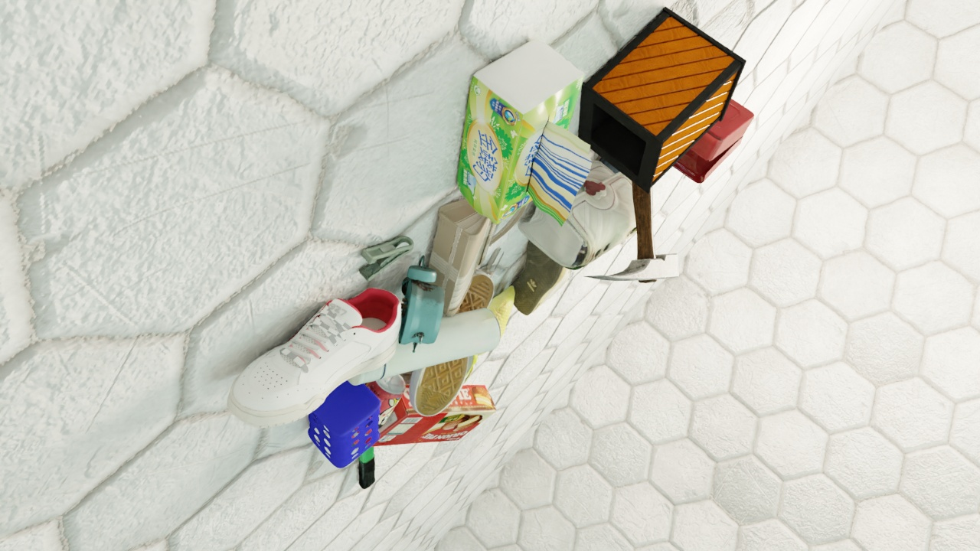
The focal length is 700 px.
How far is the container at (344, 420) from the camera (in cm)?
101.8
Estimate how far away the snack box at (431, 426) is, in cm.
124.2
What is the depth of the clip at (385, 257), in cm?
83.8
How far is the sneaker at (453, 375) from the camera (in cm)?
109.9
